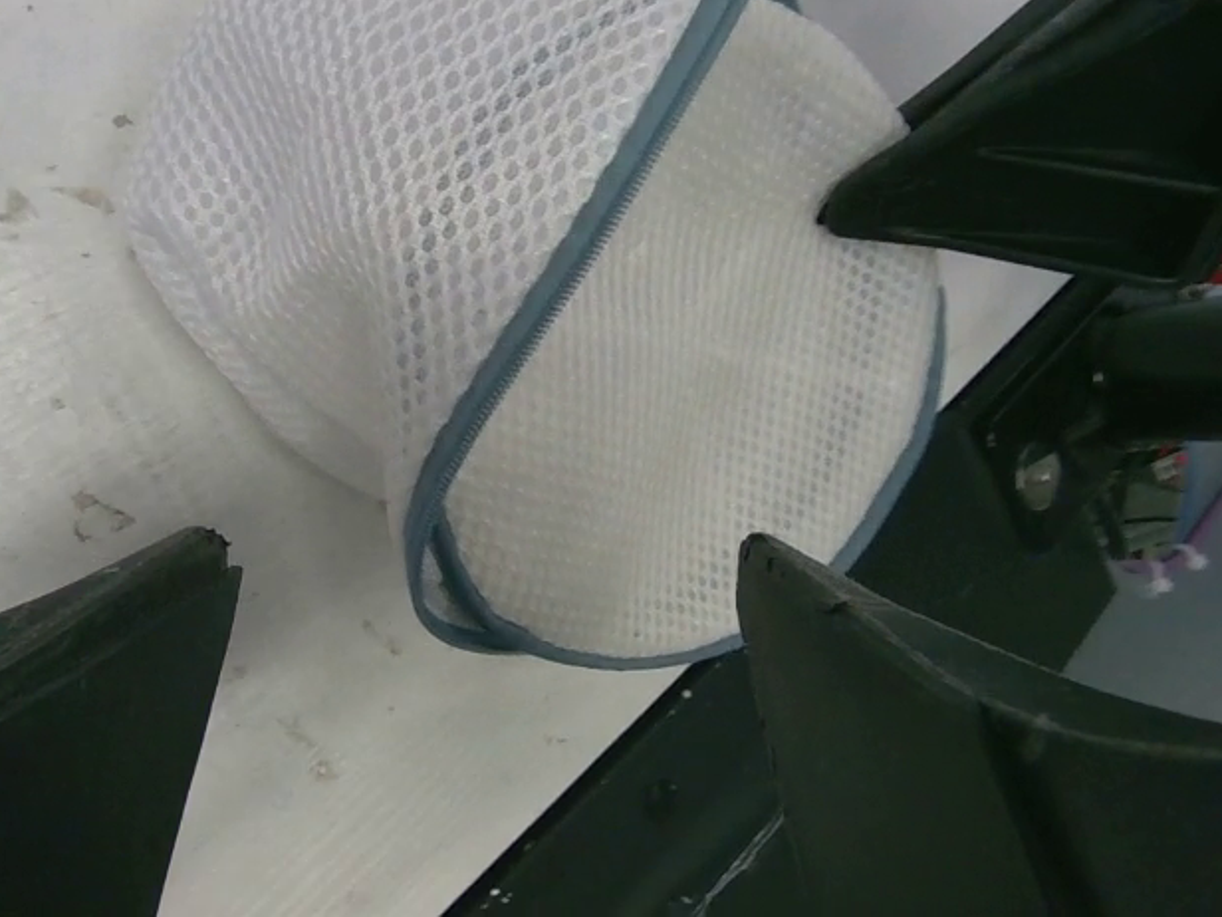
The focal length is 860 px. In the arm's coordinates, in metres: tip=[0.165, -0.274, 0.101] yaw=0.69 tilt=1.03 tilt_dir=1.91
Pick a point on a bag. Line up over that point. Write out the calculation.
Bag: pixel (487, 163)
Spot straight below the gripper: (422, 541)
Gap right in the picture: about 0.001 m
Gap up in the picture: about 0.068 m
Picture right, in the arm's axes = (cos(yaw), sin(yaw)) = (cos(0.69), sin(0.69)) = (0.771, 0.637)
Picture up, in the arm's axes = (-sin(yaw), cos(yaw)) = (-0.637, 0.771)
Move = gap right * picture right + gap up * picture up = 0.001 * (0.771, 0.637) + 0.068 * (-0.637, 0.771) = (-0.043, 0.053) m
Target = tip + move = (0.165, -0.274) + (-0.043, 0.053) = (0.122, -0.221) m
Distance to move = sqrt((-0.043)^2 + 0.053^2) = 0.068 m
Lined up before moving (within 0.02 m)? 0.068 >= 0.02, so no
